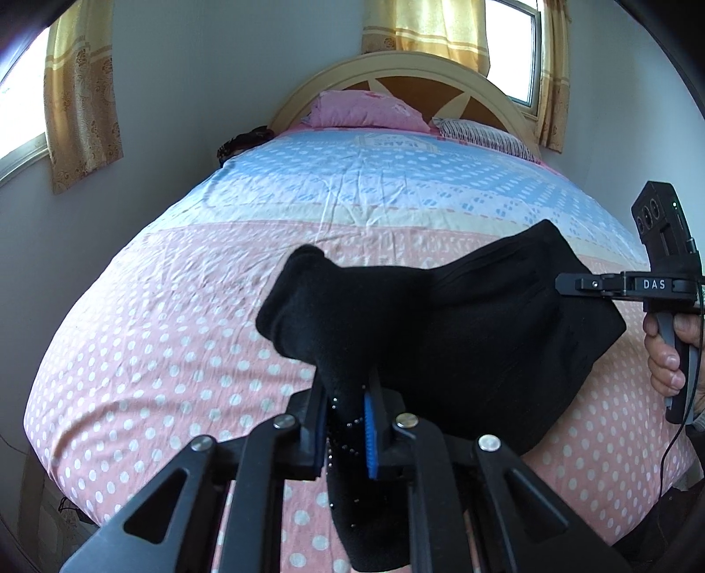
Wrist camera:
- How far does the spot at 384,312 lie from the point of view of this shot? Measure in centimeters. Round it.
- 13 cm
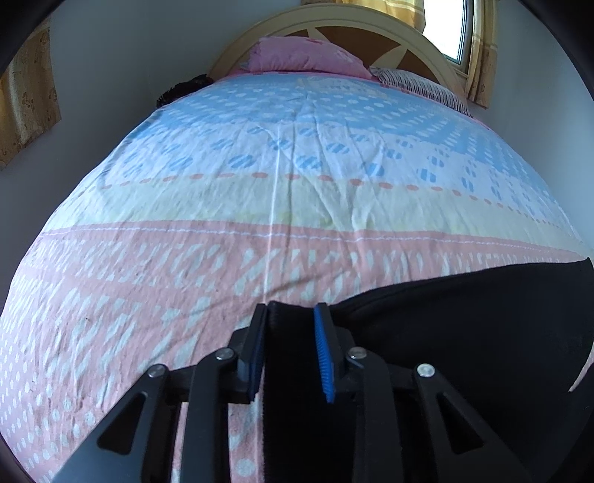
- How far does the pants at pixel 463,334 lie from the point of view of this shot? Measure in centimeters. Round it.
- 10 cm
